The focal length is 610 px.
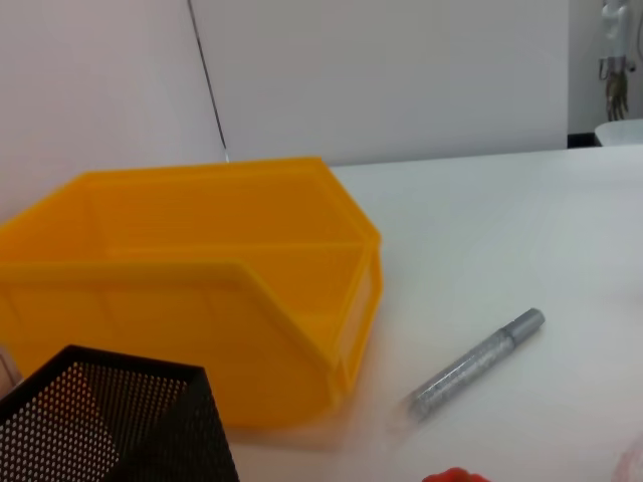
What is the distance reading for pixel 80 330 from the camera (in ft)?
1.119

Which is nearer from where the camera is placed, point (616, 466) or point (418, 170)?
point (616, 466)

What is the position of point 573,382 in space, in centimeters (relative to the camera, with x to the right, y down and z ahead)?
(14.5, 7.7, 34.5)

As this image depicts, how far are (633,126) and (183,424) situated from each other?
7.009ft

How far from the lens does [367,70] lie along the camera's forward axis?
68.8 centimetres

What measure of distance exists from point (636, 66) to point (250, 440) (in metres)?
2.144

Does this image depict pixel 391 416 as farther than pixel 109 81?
No

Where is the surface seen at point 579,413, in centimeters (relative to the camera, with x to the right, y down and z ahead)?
(13.9, 8.9, 32.4)

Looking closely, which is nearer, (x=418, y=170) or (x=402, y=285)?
(x=402, y=285)

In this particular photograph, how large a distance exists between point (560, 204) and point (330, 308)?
24.7cm

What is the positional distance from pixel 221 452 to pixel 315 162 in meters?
0.209

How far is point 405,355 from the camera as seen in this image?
1.285ft

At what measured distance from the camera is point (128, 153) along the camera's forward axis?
58.6 cm

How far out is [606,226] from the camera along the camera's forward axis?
1.623 ft

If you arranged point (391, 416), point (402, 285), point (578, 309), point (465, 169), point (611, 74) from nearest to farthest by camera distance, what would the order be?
point (391, 416) < point (578, 309) < point (402, 285) < point (465, 169) < point (611, 74)

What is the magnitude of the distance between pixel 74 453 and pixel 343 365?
13.1cm

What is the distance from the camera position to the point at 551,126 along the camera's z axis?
2.218ft

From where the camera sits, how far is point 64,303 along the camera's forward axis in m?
0.331

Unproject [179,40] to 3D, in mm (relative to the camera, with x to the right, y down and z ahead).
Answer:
(-149, -225, 680)

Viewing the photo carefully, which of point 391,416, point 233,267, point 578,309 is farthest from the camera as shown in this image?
point 578,309

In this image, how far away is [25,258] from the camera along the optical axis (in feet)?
1.263

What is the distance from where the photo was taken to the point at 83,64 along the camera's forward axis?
0.529m

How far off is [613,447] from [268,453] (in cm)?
17.5
